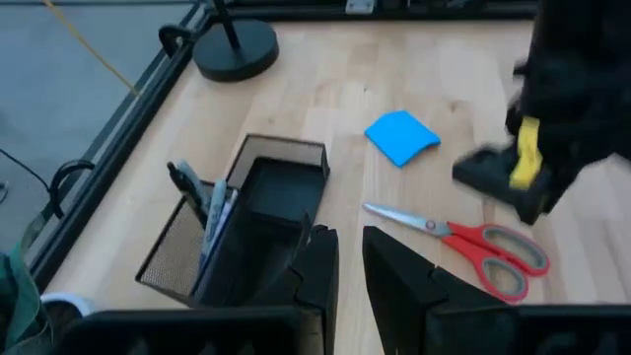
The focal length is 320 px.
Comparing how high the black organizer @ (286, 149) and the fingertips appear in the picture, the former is higher.
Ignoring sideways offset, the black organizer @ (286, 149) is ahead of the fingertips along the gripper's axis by 11.5 in.
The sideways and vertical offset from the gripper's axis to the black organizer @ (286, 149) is 2.0 in left and 1.7 in down.
